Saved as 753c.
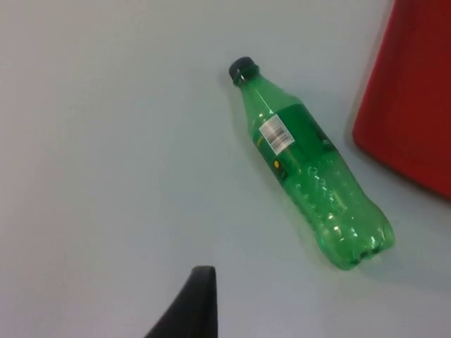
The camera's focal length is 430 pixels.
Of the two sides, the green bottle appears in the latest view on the right.
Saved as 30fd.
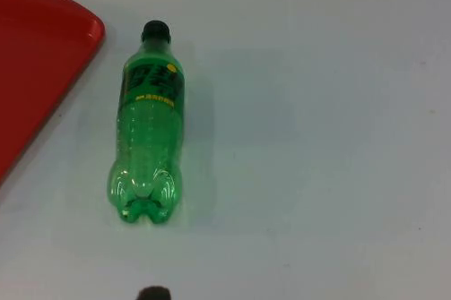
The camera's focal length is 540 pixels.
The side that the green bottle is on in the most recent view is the left.
